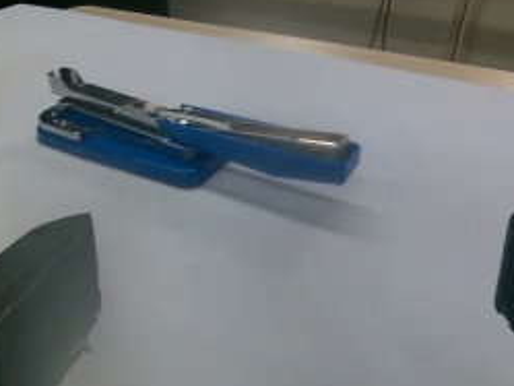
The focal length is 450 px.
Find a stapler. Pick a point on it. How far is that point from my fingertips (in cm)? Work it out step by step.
Where the fingertips would meet: at (292, 227), depth ≈ 11.2 cm
Stapler: at (172, 145), depth ≈ 25.9 cm
Ahead = object depth - fingertip depth = 25.9 - 11.2 = 14.7 cm
Right of the fingertips ≈ -5.8 cm
Down from the fingertips ≈ -3.9 cm
Straight-line distance = sqrt(ahead^2 + right^2 + down^2) = sqrt(14.7^2 + (-5.8)^2 + (-3.9)^2) = 16.3 cm
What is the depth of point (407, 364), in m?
0.17
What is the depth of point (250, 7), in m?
1.57
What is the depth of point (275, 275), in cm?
20.2
